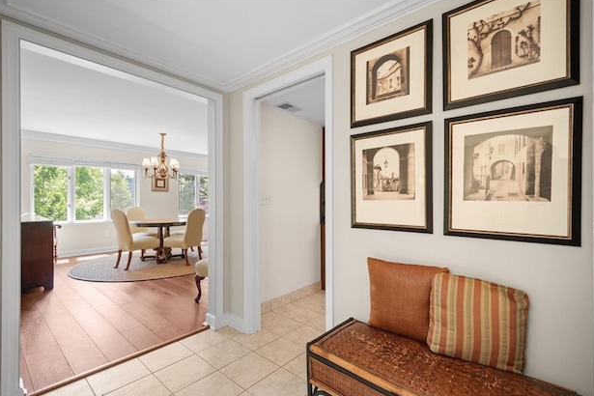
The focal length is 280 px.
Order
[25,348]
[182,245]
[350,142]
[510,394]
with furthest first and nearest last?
[182,245] > [25,348] > [350,142] > [510,394]

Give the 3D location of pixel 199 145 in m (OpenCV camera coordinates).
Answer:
(-2.38, -1.28, 6.89)

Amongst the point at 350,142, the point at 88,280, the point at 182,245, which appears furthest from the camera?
the point at 182,245

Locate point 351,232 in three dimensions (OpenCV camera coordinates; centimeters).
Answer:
(38, 24, 199)

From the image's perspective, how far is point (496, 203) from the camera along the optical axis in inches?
55.9

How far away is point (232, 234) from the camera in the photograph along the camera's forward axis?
2.86 metres

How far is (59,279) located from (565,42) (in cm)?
613

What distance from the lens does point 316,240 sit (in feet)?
12.8

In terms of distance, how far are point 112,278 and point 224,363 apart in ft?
10.5

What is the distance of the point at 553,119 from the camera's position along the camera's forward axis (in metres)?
1.27

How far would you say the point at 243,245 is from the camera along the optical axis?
8.91 ft

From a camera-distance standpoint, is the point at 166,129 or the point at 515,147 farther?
the point at 166,129

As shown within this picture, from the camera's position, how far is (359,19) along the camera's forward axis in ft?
6.09

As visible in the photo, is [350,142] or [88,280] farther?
[88,280]

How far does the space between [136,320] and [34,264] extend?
6.94ft

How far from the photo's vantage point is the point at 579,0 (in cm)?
122

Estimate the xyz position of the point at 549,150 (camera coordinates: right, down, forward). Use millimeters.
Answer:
(1146, -217, 1286)

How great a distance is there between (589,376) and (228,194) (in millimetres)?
2704

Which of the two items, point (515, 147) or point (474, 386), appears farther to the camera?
point (515, 147)

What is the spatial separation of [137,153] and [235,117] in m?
5.35

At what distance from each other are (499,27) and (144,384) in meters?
2.99

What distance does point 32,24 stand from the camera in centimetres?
181

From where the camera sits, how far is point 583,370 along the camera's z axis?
1.21m
